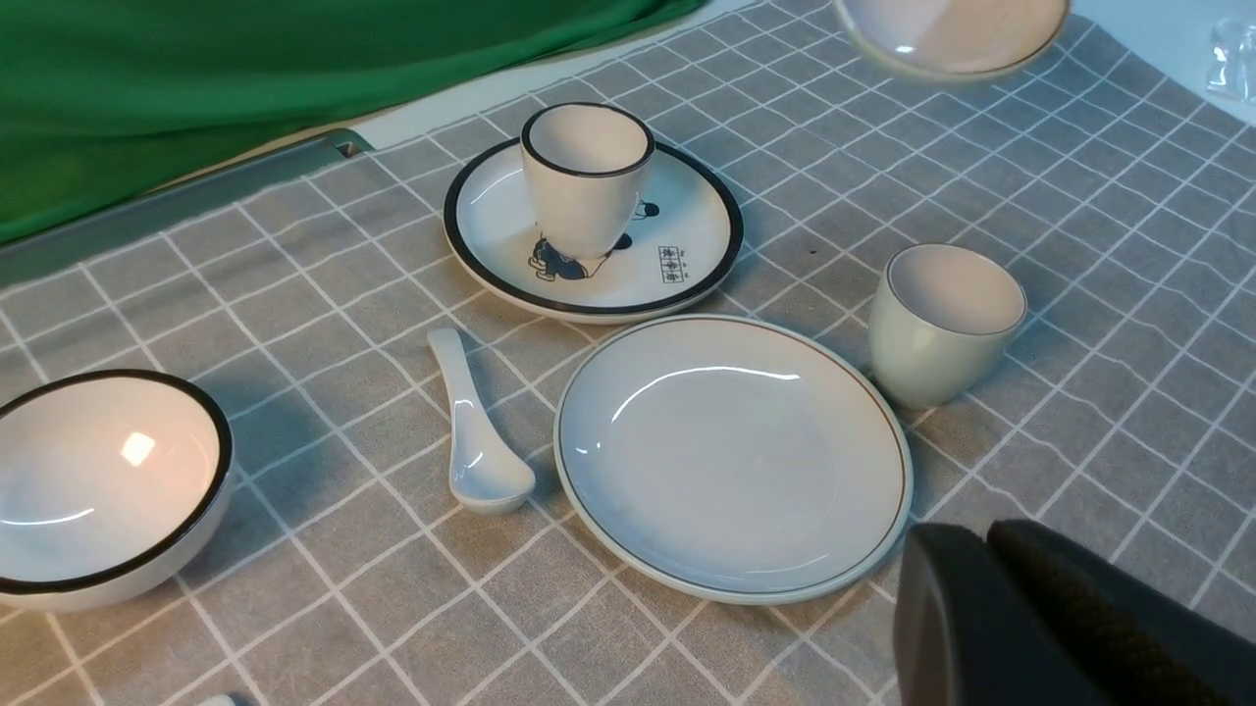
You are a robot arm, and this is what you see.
farther from camera (the spoon at (491, 474) vs the cup at (586, 143)):
cup
